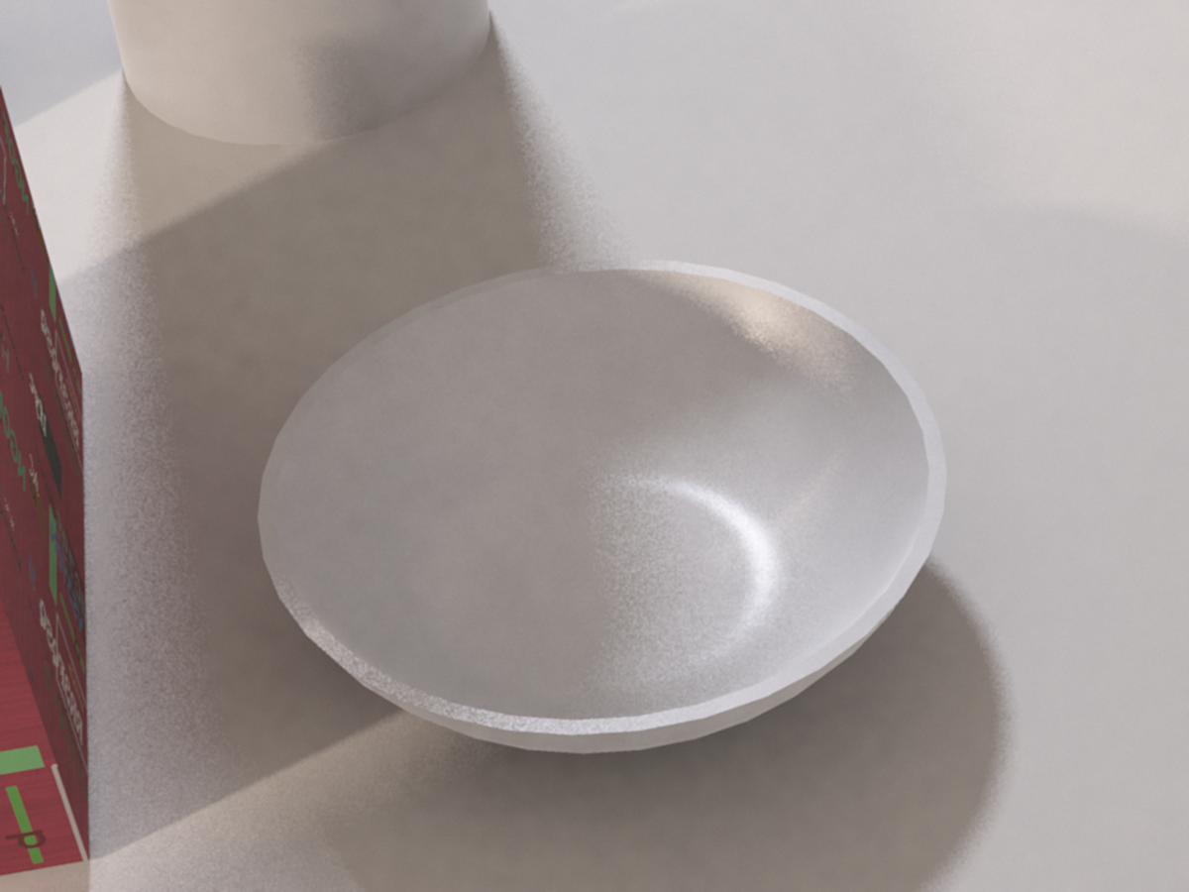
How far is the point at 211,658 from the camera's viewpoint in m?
0.453

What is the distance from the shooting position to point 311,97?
561mm

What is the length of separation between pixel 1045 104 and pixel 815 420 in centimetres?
13.2

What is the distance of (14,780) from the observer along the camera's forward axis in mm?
404

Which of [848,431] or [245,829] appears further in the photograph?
[848,431]

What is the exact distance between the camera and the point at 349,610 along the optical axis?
1.434 ft

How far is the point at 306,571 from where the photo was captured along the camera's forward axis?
17.10 inches

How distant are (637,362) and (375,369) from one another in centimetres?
5.1

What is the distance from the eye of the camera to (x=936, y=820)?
0.413 meters

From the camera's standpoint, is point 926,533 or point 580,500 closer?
point 926,533

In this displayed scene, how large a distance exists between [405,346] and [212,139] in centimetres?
12.6

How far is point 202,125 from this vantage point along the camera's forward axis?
572 mm

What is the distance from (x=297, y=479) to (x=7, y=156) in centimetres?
8.1

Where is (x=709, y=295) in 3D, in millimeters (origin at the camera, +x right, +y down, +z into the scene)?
(22, -28, 475)

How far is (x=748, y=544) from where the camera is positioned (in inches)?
18.03

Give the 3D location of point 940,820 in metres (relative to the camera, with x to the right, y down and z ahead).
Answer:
(0.057, 0.061, 0.413)

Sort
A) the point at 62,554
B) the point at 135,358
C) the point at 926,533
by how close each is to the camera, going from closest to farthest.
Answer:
the point at 926,533 < the point at 62,554 < the point at 135,358

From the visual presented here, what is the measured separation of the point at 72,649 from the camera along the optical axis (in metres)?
0.440

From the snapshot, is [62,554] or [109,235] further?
[109,235]

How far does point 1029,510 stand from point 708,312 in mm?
70

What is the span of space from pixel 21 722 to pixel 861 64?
268 millimetres

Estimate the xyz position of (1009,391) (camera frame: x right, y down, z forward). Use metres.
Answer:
(0.081, -0.010, 0.489)

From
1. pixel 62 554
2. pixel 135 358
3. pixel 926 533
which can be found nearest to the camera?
pixel 926 533
